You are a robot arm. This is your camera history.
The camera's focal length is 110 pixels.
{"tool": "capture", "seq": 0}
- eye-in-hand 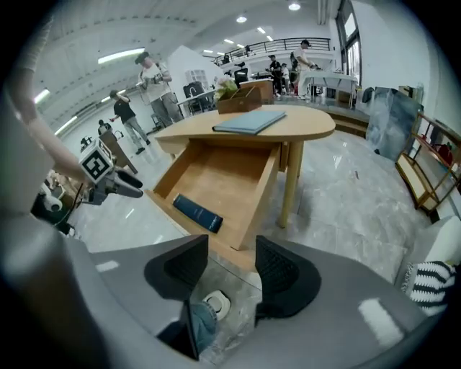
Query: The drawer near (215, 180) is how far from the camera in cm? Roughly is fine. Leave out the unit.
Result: 33
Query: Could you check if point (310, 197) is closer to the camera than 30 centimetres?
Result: No.
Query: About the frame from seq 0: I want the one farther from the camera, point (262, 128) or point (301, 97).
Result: point (301, 97)
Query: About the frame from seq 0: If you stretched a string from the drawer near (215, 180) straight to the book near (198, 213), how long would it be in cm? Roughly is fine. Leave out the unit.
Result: 11
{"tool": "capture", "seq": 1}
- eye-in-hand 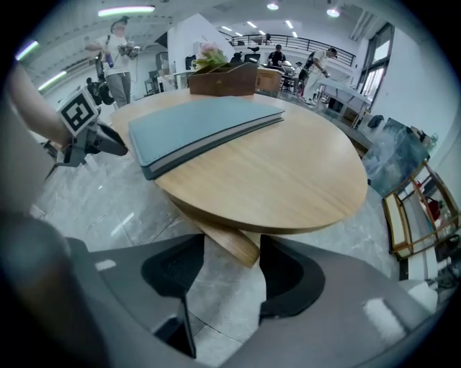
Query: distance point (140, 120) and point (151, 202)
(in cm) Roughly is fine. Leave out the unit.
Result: 56
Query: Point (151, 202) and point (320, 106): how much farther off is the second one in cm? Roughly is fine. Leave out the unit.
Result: 140
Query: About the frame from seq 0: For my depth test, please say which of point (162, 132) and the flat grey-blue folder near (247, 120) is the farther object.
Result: point (162, 132)
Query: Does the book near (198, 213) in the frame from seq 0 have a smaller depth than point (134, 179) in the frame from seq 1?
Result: Yes.
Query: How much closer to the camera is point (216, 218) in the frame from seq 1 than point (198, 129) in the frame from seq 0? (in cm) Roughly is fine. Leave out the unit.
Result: 30
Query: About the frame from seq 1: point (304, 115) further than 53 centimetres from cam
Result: No.
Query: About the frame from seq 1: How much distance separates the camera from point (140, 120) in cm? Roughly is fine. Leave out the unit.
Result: 12
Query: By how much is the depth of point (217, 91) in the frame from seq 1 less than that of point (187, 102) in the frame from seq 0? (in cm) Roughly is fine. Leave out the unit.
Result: 268
